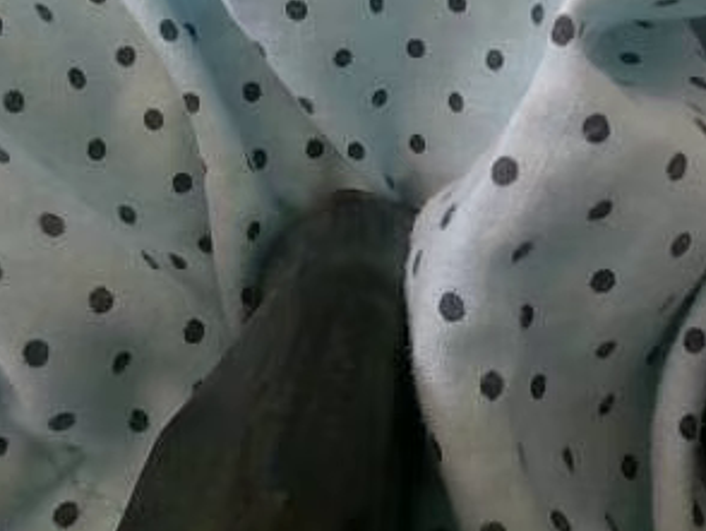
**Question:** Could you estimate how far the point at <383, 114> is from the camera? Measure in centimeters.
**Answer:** Roughly 9.1 cm.

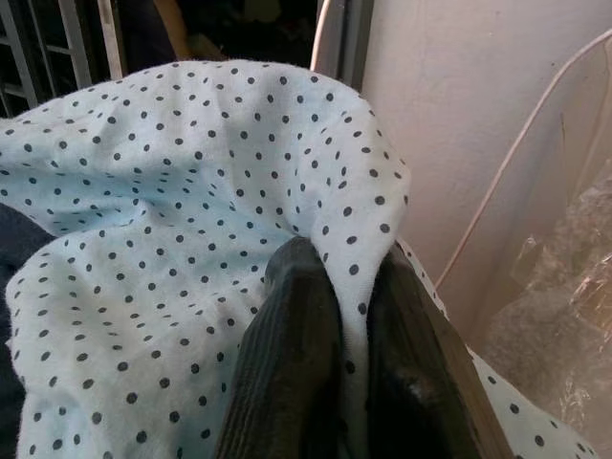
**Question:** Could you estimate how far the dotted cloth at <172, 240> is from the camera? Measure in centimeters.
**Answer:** Roughly 11.6 cm.

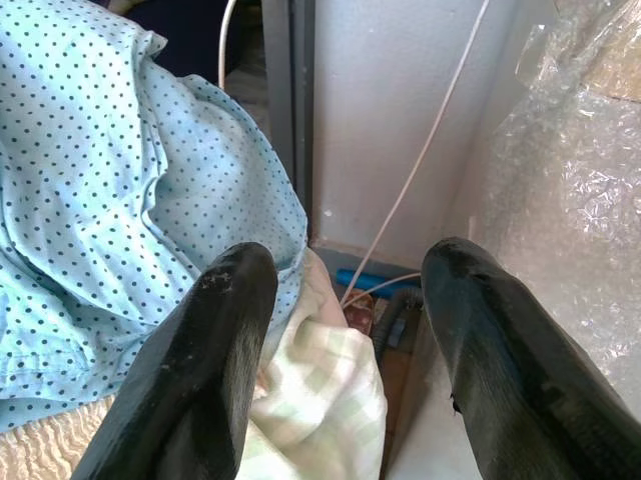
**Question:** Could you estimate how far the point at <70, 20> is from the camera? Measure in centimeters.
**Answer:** Roughly 20.1 cm.

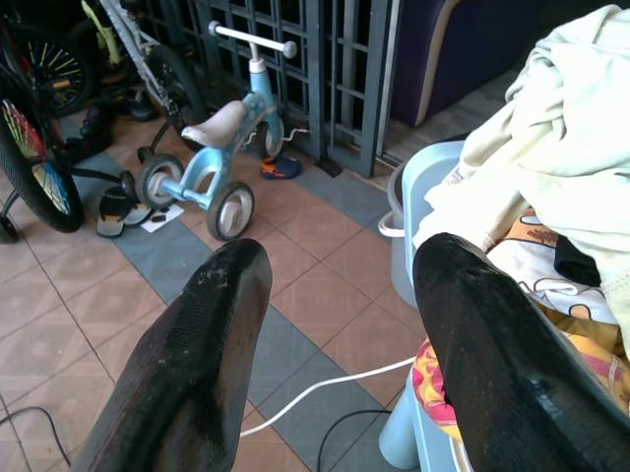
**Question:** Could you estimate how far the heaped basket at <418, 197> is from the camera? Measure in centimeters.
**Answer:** Roughly 38.4 cm.

